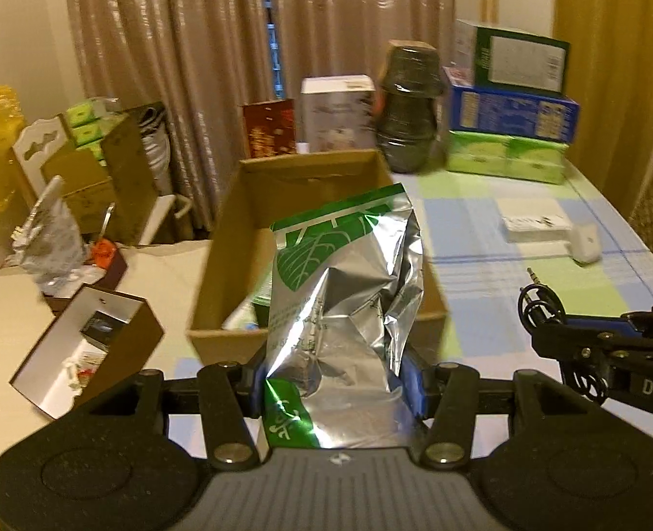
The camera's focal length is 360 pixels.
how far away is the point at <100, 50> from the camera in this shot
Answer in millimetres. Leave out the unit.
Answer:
1328
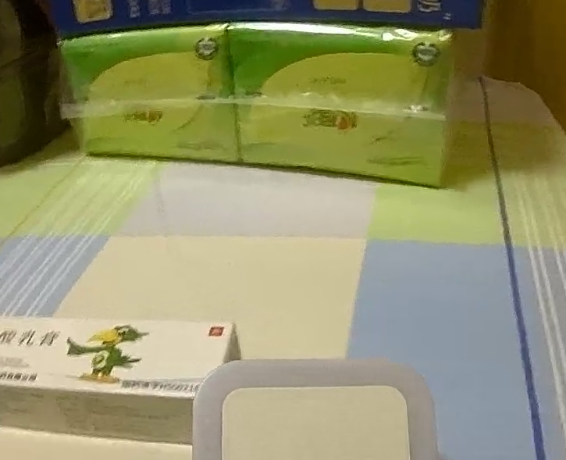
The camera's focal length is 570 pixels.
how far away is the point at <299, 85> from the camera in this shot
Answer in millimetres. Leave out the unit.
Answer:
339
